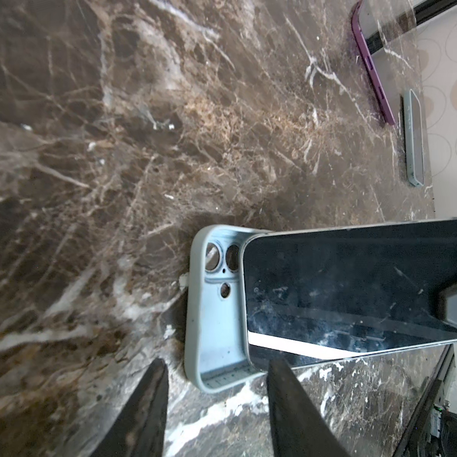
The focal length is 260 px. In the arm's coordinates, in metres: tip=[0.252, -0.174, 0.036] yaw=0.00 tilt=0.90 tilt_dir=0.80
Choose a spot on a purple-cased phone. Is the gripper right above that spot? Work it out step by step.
Purple-cased phone: pixel (382, 99)
Spot straight below the gripper: (172, 355)
Gap right in the picture ≈ 0.307 m
Gap up in the picture ≈ 0.242 m
Picture right, in the arm's axes = (cos(yaw), sin(yaw)) = (cos(0.00), sin(0.00)) = (1.000, 0.000)
Picture up, in the arm's axes = (-sin(yaw), cos(yaw)) = (0.000, 1.000)
Move = gap right × picture right + gap up × picture up = 0.307 × (1.000, 0.000) + 0.242 × (0.000, 1.000) = (0.307, 0.242) m
New position = tip + move = (0.252, -0.174) + (0.307, 0.242) = (0.559, 0.068) m
Distance to move = √(0.307² + 0.242²) = 0.391 m
Lined up (within 0.02 m)? 0.391 ≥ 0.02, so no
